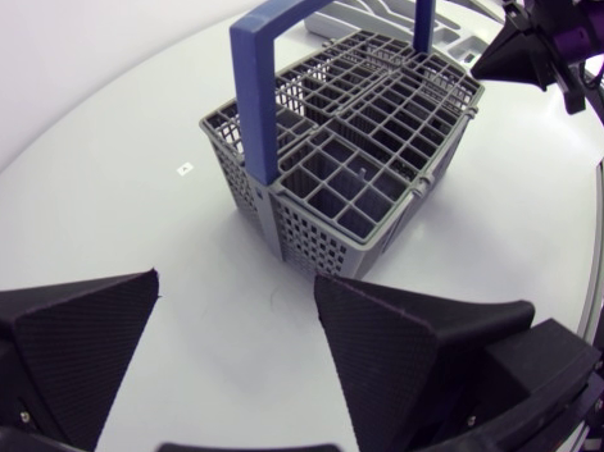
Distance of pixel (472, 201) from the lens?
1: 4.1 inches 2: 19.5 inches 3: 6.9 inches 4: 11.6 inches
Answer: 4
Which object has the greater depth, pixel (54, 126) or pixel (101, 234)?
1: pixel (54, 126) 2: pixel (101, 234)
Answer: 1
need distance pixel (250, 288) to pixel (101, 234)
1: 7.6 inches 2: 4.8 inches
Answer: 1
